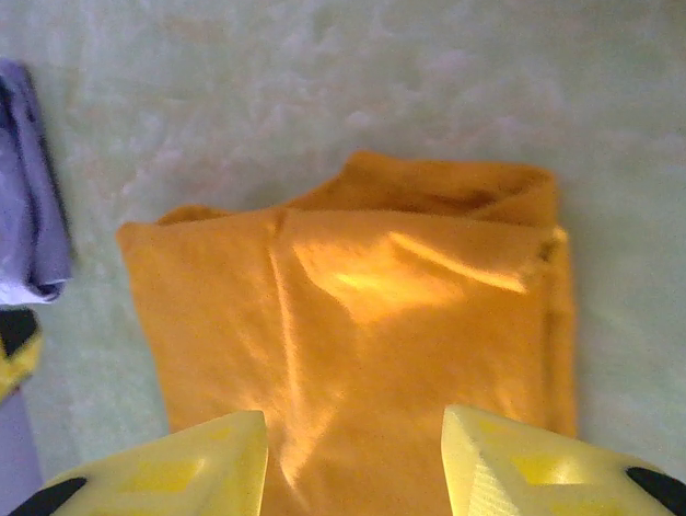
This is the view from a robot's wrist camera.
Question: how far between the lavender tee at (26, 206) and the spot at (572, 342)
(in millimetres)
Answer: approximately 403 millimetres

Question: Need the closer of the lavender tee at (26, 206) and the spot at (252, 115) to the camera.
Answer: the spot at (252, 115)

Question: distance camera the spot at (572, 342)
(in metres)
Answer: approximately 0.146 metres

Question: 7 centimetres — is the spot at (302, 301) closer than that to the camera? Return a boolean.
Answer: false

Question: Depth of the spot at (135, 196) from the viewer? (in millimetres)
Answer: approximately 293 millimetres

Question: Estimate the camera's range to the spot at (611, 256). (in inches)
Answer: approximately 5.3 inches

